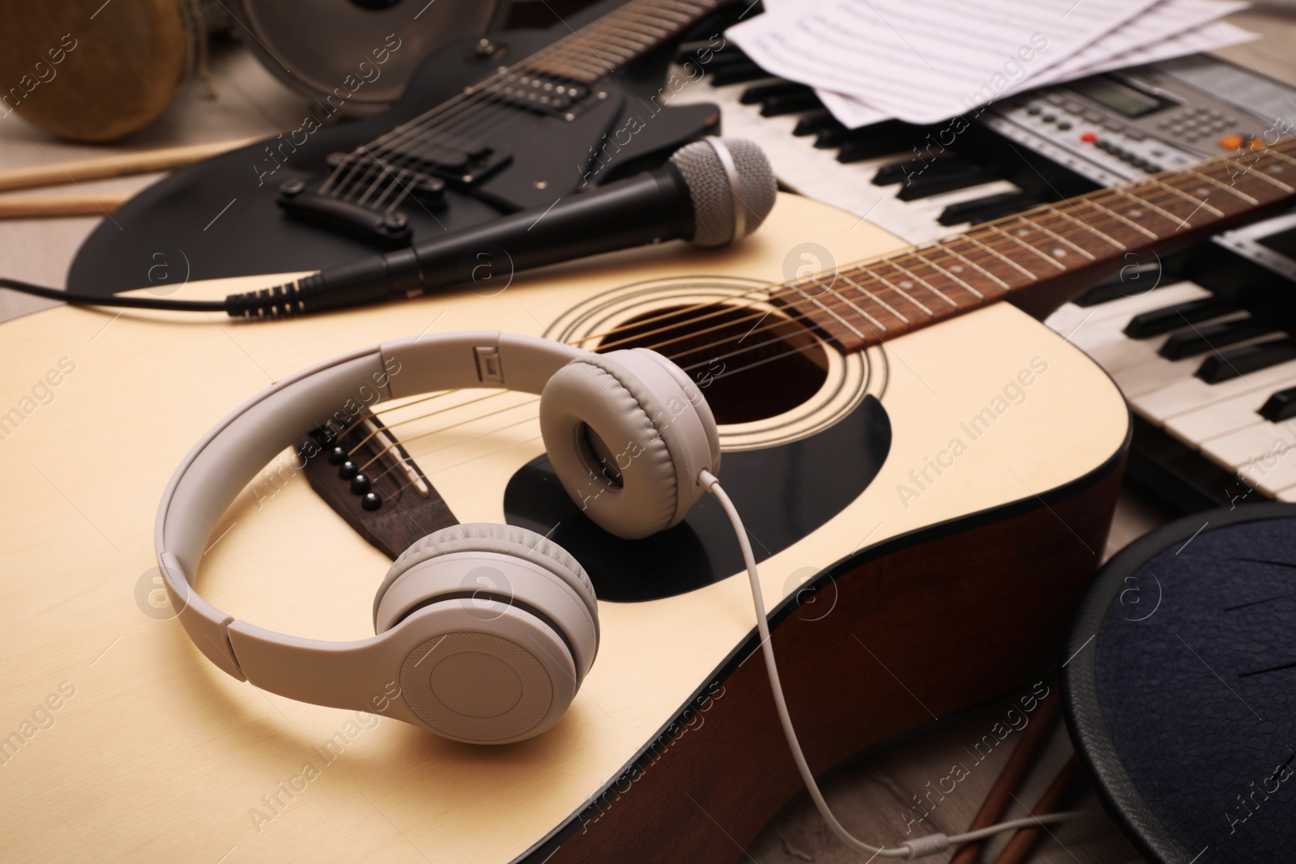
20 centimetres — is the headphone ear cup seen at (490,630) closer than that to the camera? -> no
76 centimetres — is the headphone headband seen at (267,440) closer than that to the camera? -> yes
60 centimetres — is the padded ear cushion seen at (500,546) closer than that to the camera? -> yes
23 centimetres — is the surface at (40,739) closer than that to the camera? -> no
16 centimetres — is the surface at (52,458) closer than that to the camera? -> no
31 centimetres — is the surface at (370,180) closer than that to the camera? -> no
